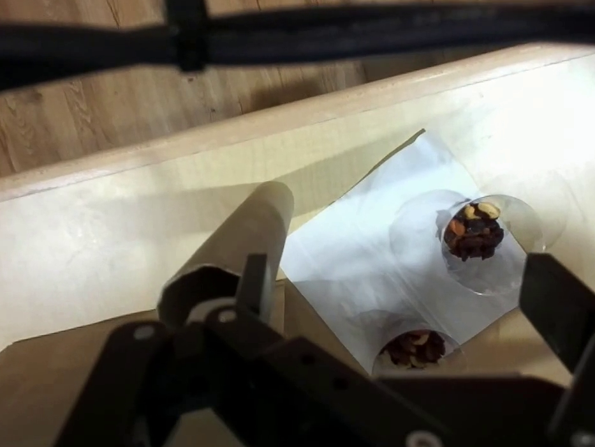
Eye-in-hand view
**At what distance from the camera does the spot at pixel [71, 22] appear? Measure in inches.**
46.7

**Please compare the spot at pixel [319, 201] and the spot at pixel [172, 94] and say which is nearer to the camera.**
spot at pixel [319, 201]

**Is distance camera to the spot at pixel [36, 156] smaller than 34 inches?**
no

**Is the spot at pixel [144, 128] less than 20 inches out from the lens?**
no

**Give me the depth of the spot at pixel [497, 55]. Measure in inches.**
16.9

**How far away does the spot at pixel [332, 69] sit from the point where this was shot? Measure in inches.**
46.2

